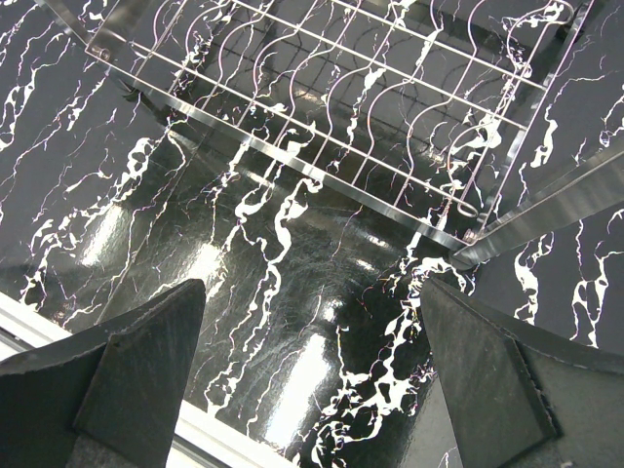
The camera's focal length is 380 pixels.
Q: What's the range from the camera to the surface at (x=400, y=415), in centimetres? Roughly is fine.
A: 32 cm.
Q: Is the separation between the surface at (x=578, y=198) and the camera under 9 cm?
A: No.
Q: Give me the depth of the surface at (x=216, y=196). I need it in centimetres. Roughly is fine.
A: 37 cm.
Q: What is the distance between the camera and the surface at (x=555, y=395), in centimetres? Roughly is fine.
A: 7 cm.
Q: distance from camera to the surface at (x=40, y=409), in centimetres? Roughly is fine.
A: 6 cm.
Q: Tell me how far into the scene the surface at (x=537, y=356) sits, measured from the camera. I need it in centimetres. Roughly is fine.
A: 7 cm.
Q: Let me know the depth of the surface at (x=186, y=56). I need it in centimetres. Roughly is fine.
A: 41 cm.
